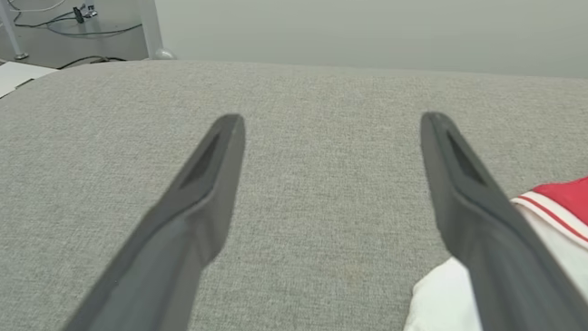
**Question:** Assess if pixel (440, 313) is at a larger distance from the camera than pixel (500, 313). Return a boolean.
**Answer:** True

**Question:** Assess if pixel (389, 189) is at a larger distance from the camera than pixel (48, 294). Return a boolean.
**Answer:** True

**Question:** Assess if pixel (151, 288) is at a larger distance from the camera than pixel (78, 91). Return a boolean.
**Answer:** False

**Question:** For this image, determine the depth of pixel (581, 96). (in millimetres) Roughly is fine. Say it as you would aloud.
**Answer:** Three hundred eighty-two millimetres.

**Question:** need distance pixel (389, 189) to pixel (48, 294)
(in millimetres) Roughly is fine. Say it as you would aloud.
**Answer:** Two hundred millimetres.

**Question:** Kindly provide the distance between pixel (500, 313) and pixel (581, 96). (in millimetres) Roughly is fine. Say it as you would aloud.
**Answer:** Three hundred ninety-eight millimetres.

